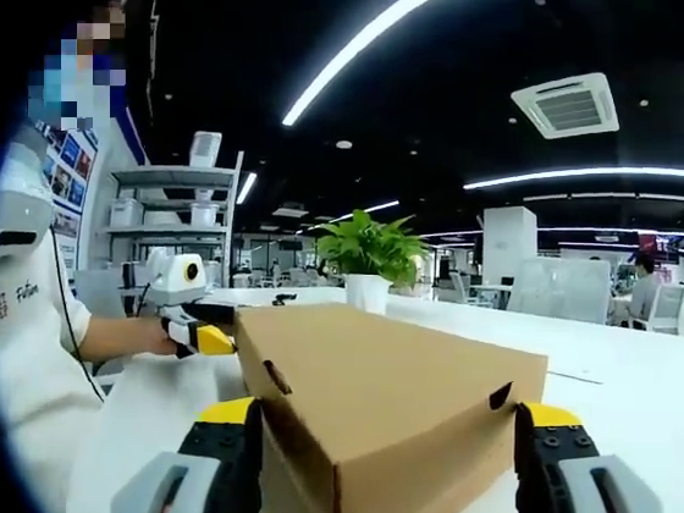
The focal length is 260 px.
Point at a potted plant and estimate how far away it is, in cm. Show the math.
Position in the image: (374, 253)
Edges: (352, 211), (389, 287)
Size in the image = √((389 − 352)² + (287 − 211)²) = 85 px
Real size ≈ 26.8 cm
Depth = focal length × real size / size in the image = 260 × 26.8 / 85 = 82.0 cm
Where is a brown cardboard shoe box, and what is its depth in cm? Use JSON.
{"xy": [390, 436], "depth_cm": 7.0}
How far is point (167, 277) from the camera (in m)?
0.232
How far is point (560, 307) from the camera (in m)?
0.835
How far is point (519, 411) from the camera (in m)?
0.096
